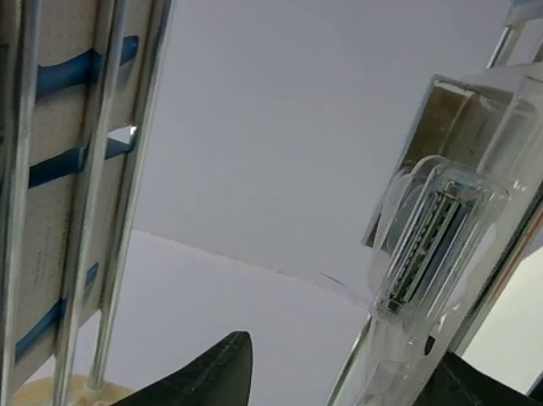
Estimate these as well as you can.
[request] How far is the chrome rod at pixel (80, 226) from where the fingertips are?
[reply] Right now, the chrome rod at pixel (80, 226) is 0.143 m from the gripper tips.
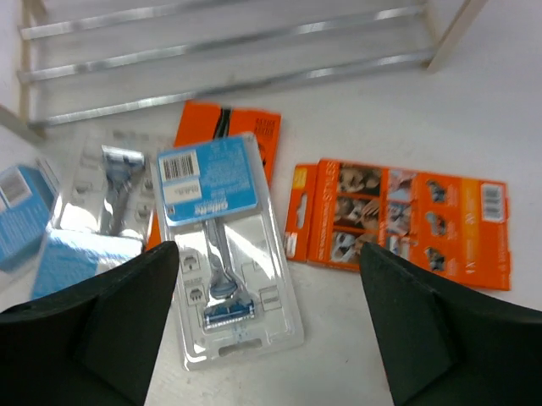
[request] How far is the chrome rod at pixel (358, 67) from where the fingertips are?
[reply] Right now, the chrome rod at pixel (358, 67) is 0.295 m from the gripper tips.
